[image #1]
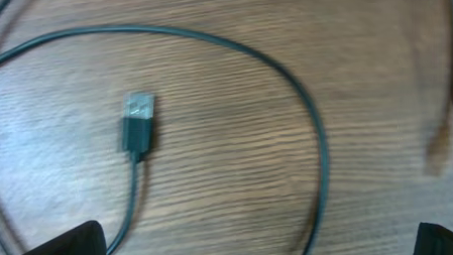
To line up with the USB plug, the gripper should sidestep left.
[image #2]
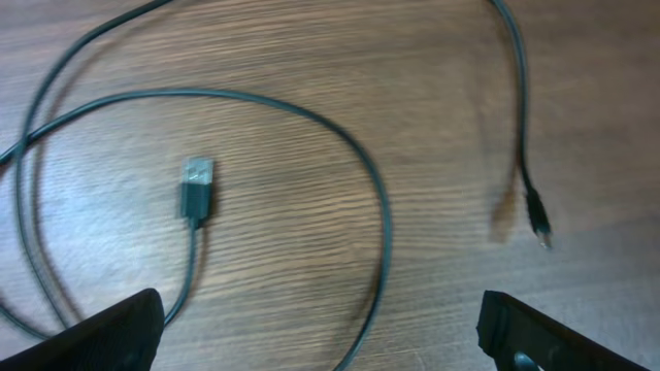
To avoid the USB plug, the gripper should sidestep right.
